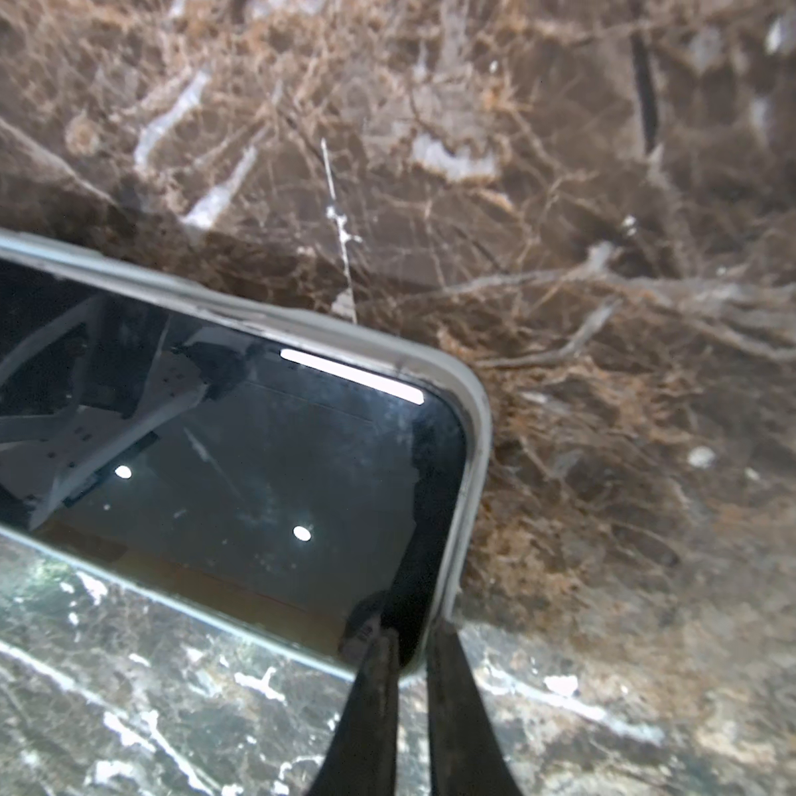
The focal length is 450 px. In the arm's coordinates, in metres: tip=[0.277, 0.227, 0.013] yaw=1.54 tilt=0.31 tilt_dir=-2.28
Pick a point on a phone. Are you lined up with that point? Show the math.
Phone: pixel (235, 452)
Going straight down, the gripper lands at: (422, 607)
Error right in the picture ~ -0.039 m
Error up in the picture ~ 0.038 m
Picture right, in the arm's axes = (cos(yaw), sin(yaw)) = (cos(1.54), sin(1.54)) = (0.031, 1.000)
Picture up, in the arm's axes = (-sin(yaw), cos(yaw)) = (-1.000, 0.031)
Move = error right * picture right + error up * picture up = -0.039 * (0.031, 1.000) + 0.038 * (-1.000, 0.031) = (-0.039, -0.038) m
New position = tip + move = (0.277, 0.227) + (-0.039, -0.038) = (0.238, 0.189) m
Length of the move = sqrt((-0.039)**2 + (-0.038)**2) = 0.054 m
Lined up (within 0.02 m)? 0.054 >= 0.02, so no
